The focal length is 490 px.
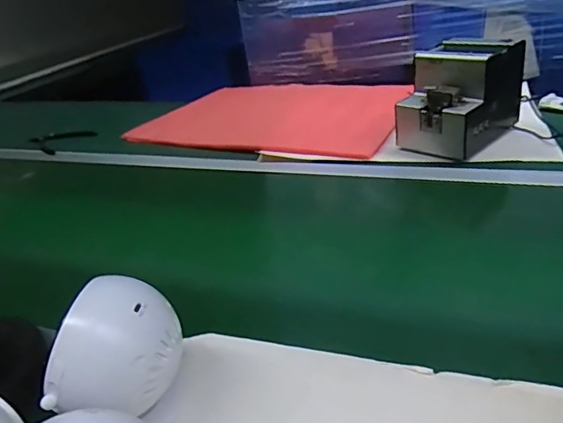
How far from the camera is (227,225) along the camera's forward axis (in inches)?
54.97

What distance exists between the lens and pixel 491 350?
1248 millimetres

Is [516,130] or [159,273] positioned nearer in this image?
[516,130]

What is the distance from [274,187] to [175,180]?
0.269 m

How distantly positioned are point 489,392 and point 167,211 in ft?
3.444

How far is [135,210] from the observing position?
1265mm

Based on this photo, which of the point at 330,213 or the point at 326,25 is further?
the point at 330,213

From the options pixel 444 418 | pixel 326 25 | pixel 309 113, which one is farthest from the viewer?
pixel 326 25

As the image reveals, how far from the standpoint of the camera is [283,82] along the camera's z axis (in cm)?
123.4

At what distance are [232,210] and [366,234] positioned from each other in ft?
1.248

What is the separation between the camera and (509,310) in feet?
3.964

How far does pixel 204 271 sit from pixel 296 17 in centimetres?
73.6

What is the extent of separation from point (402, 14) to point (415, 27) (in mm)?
43

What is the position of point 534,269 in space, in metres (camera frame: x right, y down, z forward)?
(0.591, 0.137, 1.152)

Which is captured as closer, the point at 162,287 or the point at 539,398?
the point at 539,398

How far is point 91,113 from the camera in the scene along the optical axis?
1073 millimetres

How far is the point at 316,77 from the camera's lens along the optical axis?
118.9cm

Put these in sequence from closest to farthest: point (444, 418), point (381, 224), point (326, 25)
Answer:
point (444, 418) → point (326, 25) → point (381, 224)

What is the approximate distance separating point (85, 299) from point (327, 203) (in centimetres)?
105.2

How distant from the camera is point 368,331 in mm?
1432

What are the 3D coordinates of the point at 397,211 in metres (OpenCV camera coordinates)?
(0.310, 0.001, 1.312)

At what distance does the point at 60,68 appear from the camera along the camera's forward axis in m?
2.136

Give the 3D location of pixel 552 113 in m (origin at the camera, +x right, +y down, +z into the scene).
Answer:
(0.496, -0.178, 0.900)
